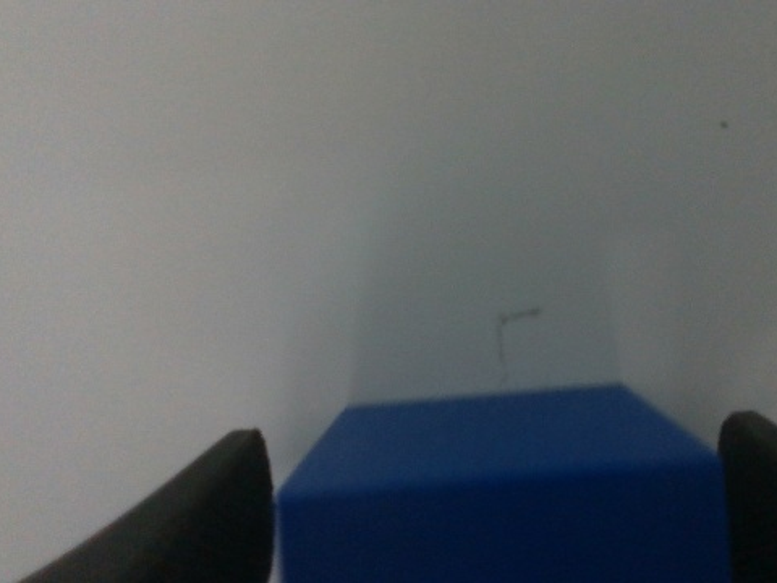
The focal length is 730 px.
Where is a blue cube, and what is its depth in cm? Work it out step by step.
Location: (501, 485)
Opposite edges: (287, 484), (722, 484)
Apparent size = 722 − 287 = 435 px
Real size ≈ 6.3 cm
Depth = focal length × real size / apparent size = 730 × 6.3 / 435 = 10.6 cm
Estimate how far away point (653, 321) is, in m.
0.145
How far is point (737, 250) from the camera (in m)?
0.146
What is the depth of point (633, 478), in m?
0.104
